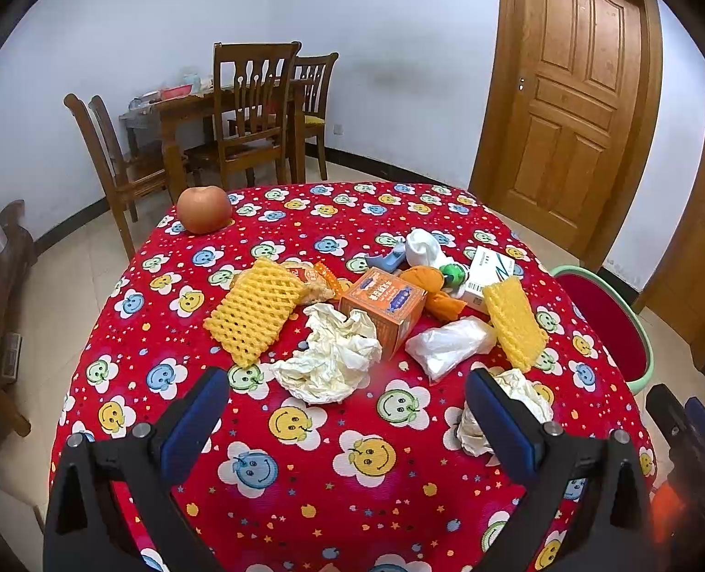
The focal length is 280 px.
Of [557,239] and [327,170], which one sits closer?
[557,239]

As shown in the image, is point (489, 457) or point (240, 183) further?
point (240, 183)

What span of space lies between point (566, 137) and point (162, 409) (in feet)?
6.568

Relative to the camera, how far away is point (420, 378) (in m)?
0.198

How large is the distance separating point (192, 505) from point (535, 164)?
201.4 centimetres

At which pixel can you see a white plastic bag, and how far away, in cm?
(449,345), 19.5 cm

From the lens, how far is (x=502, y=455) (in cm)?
7.0

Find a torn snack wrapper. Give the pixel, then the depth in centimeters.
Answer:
(313, 280), 25.0 centimeters

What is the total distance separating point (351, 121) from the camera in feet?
6.247

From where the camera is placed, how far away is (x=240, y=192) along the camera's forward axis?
0.431 metres

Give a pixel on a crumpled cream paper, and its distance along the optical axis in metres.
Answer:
(329,356), 0.173 metres

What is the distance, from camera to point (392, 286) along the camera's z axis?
0.210 m

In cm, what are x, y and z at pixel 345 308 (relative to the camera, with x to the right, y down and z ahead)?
(-0.5, 1.6, 20.2)

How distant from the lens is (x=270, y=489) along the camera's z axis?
13.3cm

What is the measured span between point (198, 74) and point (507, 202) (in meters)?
2.291

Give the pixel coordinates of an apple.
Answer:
(204, 209)

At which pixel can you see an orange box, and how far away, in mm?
(385, 306), 193 mm

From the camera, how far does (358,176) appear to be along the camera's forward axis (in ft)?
6.544

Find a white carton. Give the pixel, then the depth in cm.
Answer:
(488, 271), 27.3 cm

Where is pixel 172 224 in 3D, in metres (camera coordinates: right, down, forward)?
(-0.273, -0.094, 0.359)

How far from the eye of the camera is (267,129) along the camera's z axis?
44.39 inches

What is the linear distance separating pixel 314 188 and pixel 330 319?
317mm

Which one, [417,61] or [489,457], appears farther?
[417,61]
